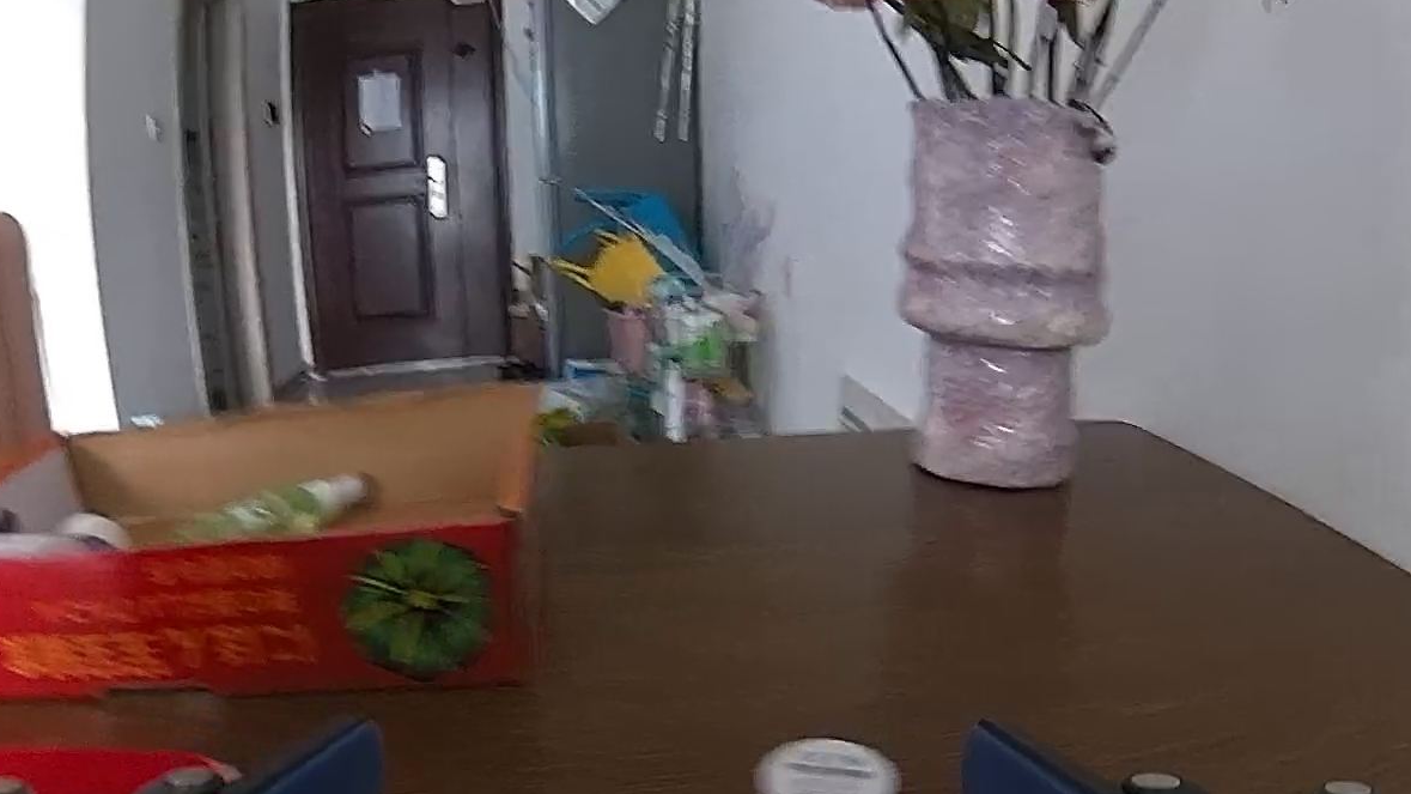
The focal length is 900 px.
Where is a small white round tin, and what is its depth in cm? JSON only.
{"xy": [827, 788], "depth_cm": 26.2}
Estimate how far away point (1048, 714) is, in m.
0.306
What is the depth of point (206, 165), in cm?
332.0
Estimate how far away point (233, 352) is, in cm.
369.6
